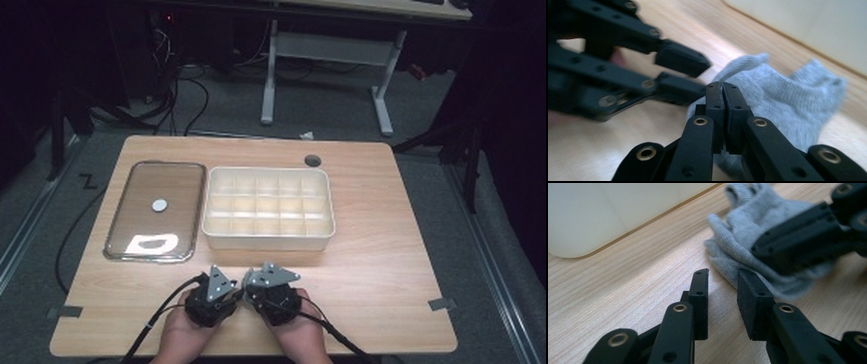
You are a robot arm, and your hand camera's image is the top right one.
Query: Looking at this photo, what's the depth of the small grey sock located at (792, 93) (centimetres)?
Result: 10.0 centimetres from the camera.
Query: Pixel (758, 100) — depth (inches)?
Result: Maybe 3.9 inches.
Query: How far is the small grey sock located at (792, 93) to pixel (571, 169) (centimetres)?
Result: 15.5 centimetres
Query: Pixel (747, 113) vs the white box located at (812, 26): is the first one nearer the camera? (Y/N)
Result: Y
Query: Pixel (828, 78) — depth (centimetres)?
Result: Its depth is about 11.0 centimetres.
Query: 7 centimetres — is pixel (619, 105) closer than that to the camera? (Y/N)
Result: N
